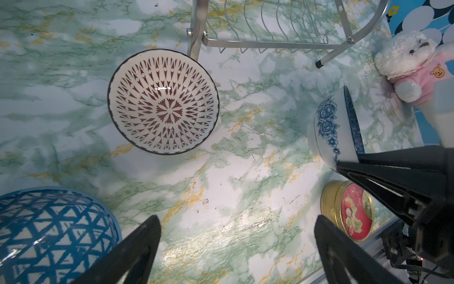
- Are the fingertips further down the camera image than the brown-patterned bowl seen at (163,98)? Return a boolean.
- True.
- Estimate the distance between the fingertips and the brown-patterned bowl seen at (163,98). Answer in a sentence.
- The straight-line distance between the gripper tips and the brown-patterned bowl seen at (163,98) is 18.5 cm.
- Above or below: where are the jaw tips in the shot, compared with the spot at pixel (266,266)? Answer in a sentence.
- The jaw tips appear above the spot at pixel (266,266) in the shot.
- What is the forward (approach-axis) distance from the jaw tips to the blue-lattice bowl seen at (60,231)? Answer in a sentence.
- To be level with the blue-lattice bowl seen at (60,231), the gripper must still advance 4.1 cm.
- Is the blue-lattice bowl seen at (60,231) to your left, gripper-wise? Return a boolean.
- true
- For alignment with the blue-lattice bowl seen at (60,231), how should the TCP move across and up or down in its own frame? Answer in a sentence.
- Aligning the claw with the blue-lattice bowl seen at (60,231) in the gripper frame takes 17.8 cm to the left and 6.9 cm down.
